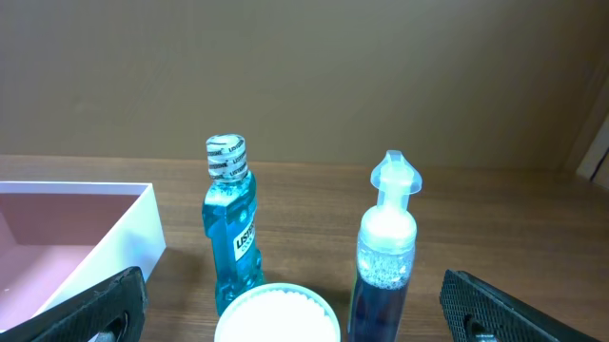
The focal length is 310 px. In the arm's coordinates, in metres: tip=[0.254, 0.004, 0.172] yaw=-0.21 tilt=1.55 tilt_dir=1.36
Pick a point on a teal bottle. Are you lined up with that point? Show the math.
Teal bottle: pixel (229, 203)
Spot straight below the gripper: below the picture
Error right in the picture ≈ -0.056 m
Error up in the picture ≈ 0.139 m
Picture right, in the arm's axes = (cos(yaw), sin(yaw)) = (cos(-0.21), sin(-0.21)) = (0.978, -0.208)
Picture up, in the arm's axes = (-sin(yaw), cos(yaw)) = (0.208, 0.978)
Move = error right * picture right + error up * picture up = -0.056 * (0.978, -0.208) + 0.139 * (0.208, 0.978) = (-0.026, 0.148) m
Goal = tip + move = (0.254, 0.004) + (-0.026, 0.148) = (0.228, 0.152) m
Length of the move = sqrt((-0.026)^2 + 0.148^2) = 0.150 m
Lined up (within 0.02 m)? 0.150 >= 0.02, so no
